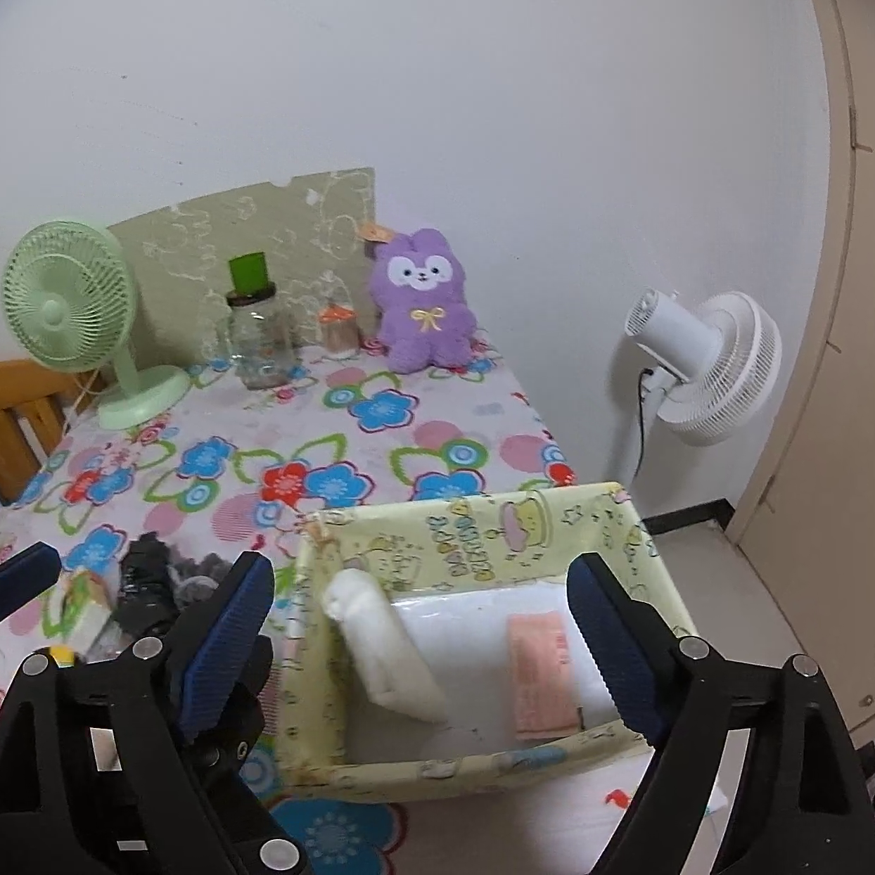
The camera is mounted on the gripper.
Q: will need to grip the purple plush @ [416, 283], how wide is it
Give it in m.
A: 0.119 metres
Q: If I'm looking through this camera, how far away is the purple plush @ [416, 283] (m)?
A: 0.566 metres
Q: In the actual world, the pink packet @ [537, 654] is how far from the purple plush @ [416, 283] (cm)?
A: 48.3 centimetres
